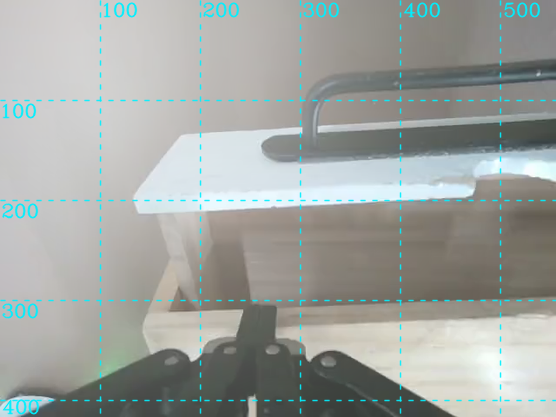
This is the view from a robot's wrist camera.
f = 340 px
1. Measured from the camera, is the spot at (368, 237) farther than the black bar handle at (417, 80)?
Yep.
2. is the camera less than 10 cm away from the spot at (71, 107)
Nope.
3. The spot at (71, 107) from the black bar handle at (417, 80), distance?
30.8 cm.
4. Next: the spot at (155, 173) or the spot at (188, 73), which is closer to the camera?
The spot at (155, 173).
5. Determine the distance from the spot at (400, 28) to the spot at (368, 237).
19.0 cm.
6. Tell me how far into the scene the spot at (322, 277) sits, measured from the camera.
21.4 cm.
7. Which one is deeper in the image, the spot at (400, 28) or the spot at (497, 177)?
The spot at (400, 28).
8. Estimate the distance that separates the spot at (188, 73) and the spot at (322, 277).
21.1 cm.
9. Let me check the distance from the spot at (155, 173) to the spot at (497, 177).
17.1 cm.
